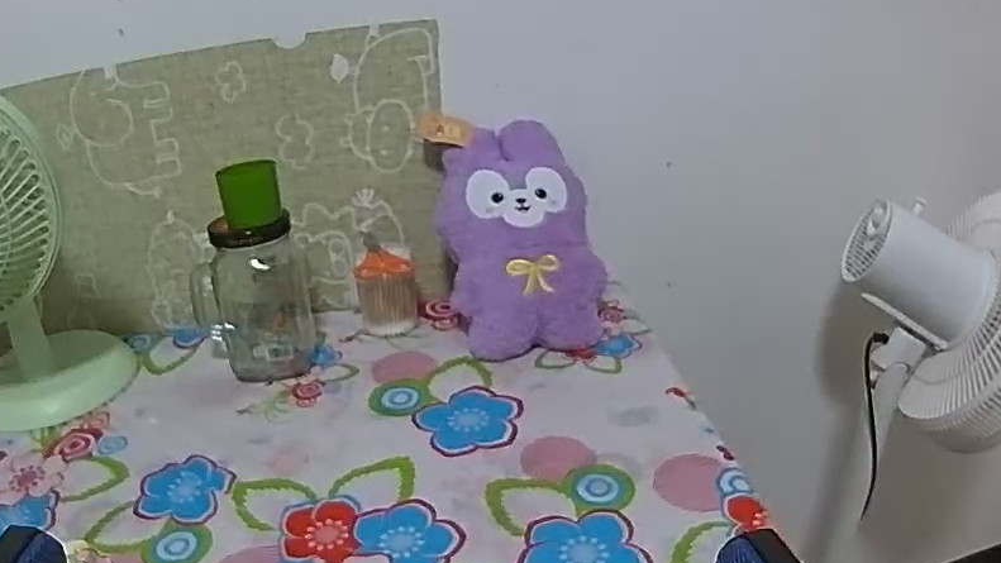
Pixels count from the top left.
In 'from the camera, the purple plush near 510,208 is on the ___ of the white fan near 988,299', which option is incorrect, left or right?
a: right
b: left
a
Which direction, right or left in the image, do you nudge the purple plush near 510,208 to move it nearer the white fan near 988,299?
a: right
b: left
a
